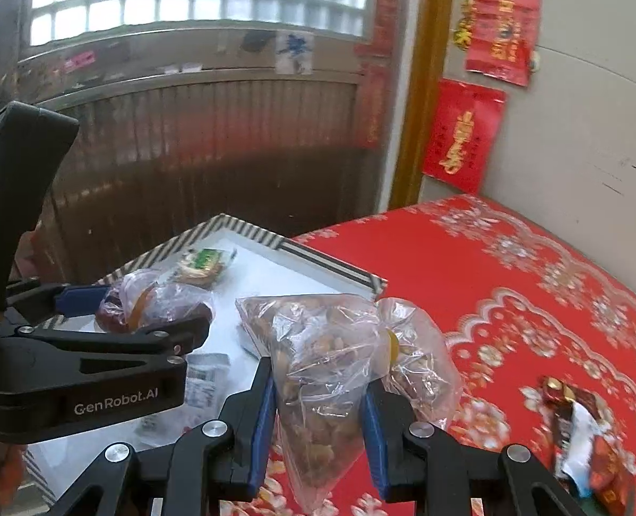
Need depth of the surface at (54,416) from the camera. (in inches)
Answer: ~2.5 inches
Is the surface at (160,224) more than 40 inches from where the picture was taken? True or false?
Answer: false
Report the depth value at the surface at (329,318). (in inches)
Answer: ~4.7 inches
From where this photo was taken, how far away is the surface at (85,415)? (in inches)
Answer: ~2.9 inches
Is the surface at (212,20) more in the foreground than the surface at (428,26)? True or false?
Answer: true
